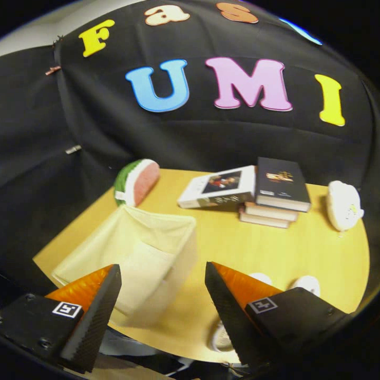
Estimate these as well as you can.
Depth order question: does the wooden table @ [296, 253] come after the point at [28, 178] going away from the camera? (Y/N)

N

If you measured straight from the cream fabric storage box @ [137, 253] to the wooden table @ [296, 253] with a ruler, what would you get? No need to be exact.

46 cm

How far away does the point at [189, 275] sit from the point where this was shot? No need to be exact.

38 cm

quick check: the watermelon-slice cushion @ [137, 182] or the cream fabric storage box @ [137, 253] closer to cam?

The cream fabric storage box

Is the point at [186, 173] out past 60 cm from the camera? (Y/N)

Y

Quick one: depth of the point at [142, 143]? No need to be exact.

87 cm

